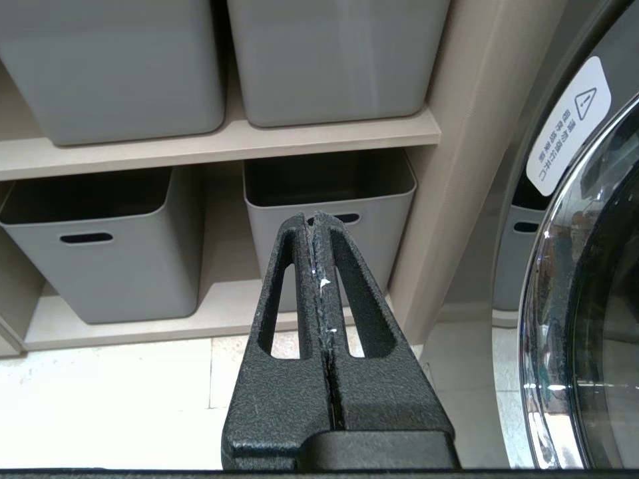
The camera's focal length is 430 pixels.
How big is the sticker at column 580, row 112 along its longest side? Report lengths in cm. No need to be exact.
9cm
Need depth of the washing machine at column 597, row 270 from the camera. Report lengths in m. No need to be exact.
0.33m
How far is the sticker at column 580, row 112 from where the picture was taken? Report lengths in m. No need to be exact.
0.30m
